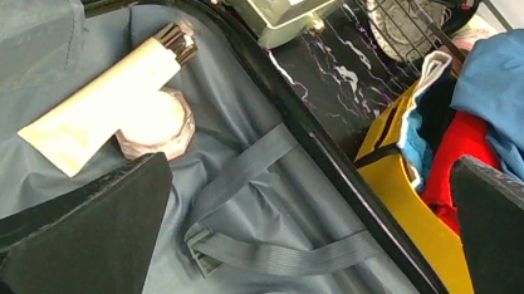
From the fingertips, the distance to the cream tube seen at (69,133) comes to 295 mm.
